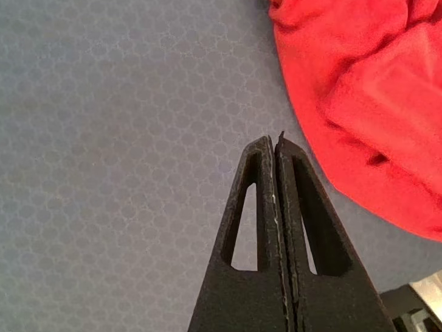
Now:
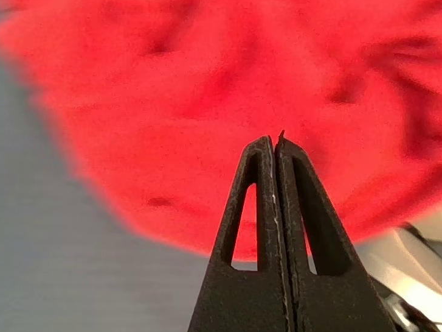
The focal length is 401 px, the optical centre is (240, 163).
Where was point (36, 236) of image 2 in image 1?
[213, 172]
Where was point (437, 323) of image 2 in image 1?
out of view
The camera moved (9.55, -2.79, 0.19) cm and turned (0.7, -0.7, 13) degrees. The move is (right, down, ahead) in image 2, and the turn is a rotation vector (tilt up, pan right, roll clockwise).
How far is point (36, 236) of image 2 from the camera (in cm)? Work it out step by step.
In image 1: (213, 172)
Lens distortion: small
With the camera's turn undone = (213, 172) rotated by (-0.7, 0.7, -13) degrees = (221, 182)
Disparity in x = 221 - 36 = 185 px
Pixels from centre = 221 - 240 = -19 px
Depth = (focal length * move right - pixels from centre * move ahead) / disparity = (401 * 9.55 - (-19) * 0.19) / 185 = (3829.55 - (-3.61)) / 185 = 3833.16 / 185 = 20.7 cm
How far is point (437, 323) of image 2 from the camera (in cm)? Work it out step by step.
In image 1: out of view, so can't triangulate
Depth: about 51.5 cm
